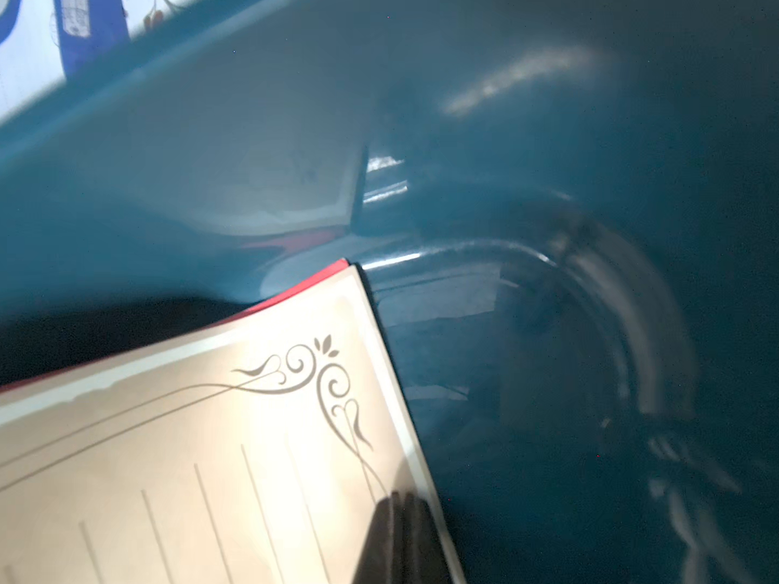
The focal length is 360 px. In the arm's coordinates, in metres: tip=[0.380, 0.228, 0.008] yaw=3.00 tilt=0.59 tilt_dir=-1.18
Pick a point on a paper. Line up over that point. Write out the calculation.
Paper: at (150, 497)
Spot straight below the gripper: (409, 520)
Offset right in the image ≈ -0.046 m
Offset up in the image ≈ 0.013 m
Image right, in the arm's axes = (cos(yaw), sin(yaw)) = (cos(3.00), sin(3.00)) = (-0.990, 0.141)
Image up, in the arm's axes = (-sin(yaw), cos(yaw)) = (-0.141, -0.990)
Move = offset right * image right + offset up * image up = -0.046 * (-0.990, 0.141) + 0.013 * (-0.141, -0.990) = (0.044, -0.019) m
Target = tip + move = (0.380, 0.228) + (0.044, -0.019) = (0.424, 0.209) m
Length of the move = sqrt(0.044^2 + (-0.019)^2) = 0.048 m
Lined up to begin with (within 0.02 m)? 0.048 >= 0.02, so no
